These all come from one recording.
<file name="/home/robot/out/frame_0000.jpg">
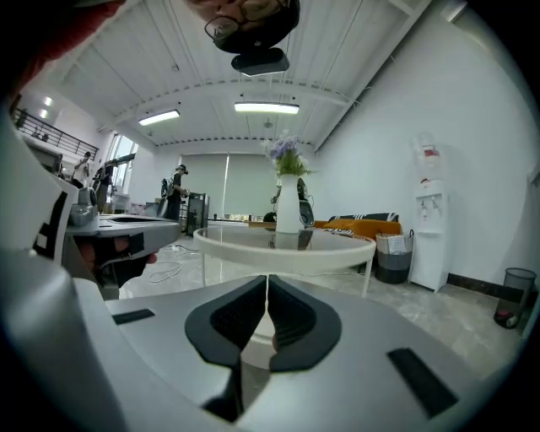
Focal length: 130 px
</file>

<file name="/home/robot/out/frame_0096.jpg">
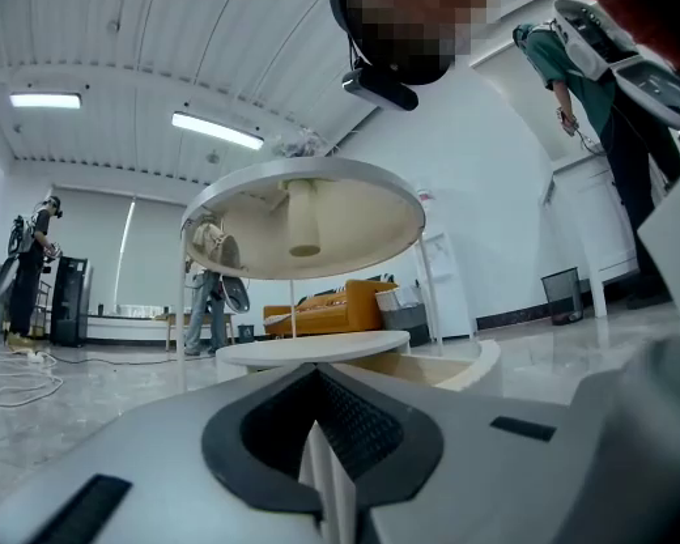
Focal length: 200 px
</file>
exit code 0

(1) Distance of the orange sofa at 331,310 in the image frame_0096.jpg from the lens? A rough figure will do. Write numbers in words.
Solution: Five feet
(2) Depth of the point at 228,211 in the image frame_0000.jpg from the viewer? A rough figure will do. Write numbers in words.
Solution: Twelve feet
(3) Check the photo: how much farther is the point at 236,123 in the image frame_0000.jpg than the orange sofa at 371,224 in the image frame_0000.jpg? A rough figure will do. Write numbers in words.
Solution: Six feet
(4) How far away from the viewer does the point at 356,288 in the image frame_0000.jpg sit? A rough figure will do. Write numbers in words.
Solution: Three feet
